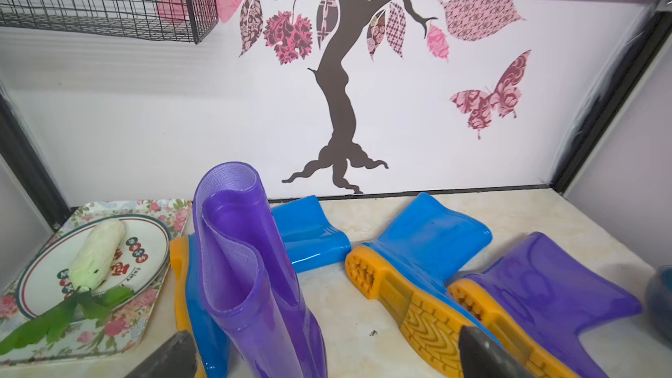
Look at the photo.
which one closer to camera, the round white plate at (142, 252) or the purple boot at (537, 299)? purple boot
